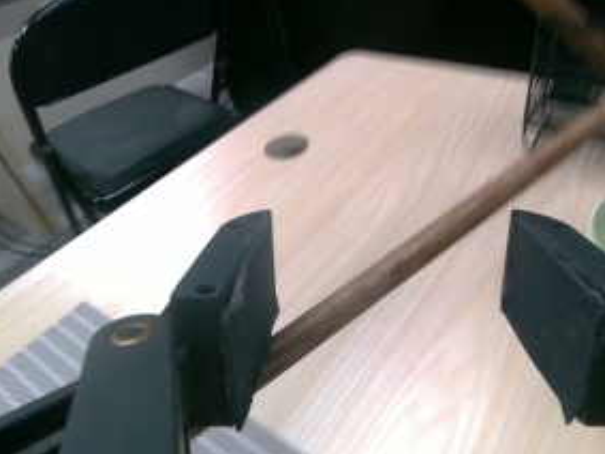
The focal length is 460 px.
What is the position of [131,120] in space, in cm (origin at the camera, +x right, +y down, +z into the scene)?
(-40.1, -25.1, 112.3)

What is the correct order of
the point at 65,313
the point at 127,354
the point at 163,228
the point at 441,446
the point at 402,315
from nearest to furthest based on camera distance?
the point at 127,354 → the point at 441,446 → the point at 402,315 → the point at 65,313 → the point at 163,228

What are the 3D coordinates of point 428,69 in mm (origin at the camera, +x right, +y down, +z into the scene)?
(170, -212, 603)

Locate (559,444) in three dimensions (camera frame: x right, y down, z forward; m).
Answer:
(0.138, 0.117, 0.239)

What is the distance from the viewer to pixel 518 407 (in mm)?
258

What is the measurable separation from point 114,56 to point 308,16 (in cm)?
75.2

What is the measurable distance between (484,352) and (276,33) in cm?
138.4

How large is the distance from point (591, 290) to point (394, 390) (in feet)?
0.759

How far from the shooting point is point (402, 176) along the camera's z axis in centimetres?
43.7

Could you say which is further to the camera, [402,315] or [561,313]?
[402,315]

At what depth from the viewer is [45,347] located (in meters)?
0.353

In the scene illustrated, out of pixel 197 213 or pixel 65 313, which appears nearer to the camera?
pixel 65 313

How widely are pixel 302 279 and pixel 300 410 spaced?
10.5cm

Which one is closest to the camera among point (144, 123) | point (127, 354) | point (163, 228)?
point (127, 354)

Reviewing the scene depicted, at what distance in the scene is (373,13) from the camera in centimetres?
128.1

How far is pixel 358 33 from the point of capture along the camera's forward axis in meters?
1.351

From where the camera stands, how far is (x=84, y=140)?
42.57 inches

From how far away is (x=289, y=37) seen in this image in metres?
1.532

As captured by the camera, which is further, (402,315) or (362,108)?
(362,108)

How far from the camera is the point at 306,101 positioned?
58.4 cm

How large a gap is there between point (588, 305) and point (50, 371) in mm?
358

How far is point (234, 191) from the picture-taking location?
1.518ft

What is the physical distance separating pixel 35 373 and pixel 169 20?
0.752 m
